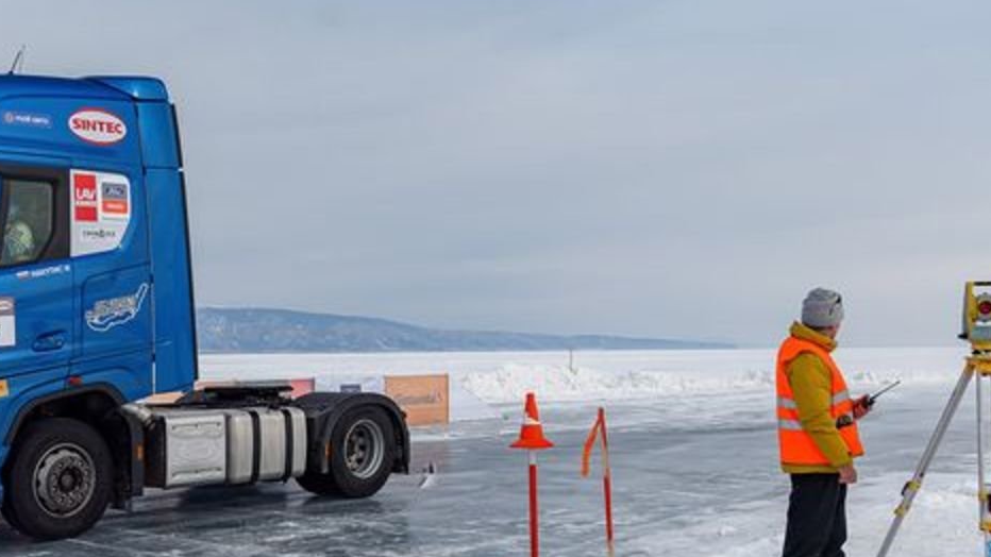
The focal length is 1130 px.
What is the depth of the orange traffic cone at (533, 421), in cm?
727.0
